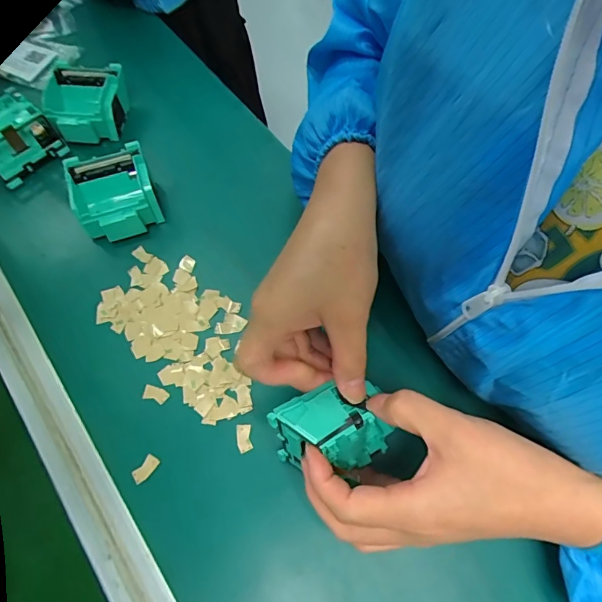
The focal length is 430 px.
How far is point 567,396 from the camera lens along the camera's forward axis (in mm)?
216

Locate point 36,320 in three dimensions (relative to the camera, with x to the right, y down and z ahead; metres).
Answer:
(-0.232, 0.017, 0.377)

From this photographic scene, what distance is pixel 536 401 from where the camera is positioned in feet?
0.76

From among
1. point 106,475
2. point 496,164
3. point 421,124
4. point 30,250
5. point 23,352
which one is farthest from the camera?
point 30,250

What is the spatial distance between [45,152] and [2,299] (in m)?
0.16

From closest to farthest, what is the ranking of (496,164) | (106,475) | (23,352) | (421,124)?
(496,164) → (421,124) → (106,475) → (23,352)

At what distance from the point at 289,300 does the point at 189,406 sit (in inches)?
6.12

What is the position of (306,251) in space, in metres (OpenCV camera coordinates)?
(0.003, -0.029, 0.254)

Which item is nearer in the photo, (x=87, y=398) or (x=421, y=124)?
(x=421, y=124)

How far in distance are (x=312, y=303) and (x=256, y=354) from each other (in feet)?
0.15

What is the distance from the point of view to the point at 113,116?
0.43 m

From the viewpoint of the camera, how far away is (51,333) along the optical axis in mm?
372

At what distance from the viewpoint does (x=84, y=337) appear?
37.0 cm

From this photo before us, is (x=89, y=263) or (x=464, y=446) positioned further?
(x=89, y=263)

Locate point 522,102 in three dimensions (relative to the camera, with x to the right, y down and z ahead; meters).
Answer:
(0.098, -0.088, 0.190)

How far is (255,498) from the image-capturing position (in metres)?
0.32

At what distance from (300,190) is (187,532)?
0.898ft

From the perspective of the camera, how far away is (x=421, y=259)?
0.26m

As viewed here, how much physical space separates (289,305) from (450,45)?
0.15 meters

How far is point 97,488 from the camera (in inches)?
12.65

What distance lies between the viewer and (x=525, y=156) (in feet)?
0.64

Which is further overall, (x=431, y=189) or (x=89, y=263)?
(x=89, y=263)

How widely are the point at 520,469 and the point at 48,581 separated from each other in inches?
13.50
